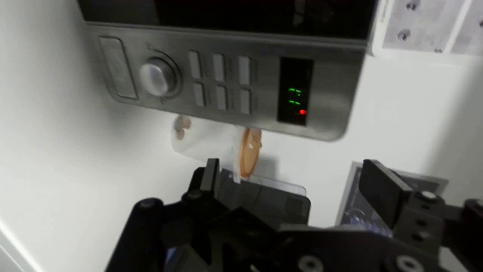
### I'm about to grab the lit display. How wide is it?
2.2 cm

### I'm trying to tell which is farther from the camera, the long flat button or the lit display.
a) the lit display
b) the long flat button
b) the long flat button

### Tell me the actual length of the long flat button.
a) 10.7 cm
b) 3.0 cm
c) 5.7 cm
c) 5.7 cm

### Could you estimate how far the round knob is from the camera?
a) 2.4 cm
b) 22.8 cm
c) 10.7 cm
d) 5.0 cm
b) 22.8 cm

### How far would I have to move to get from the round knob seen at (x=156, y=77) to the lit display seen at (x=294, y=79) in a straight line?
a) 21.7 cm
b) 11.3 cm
b) 11.3 cm

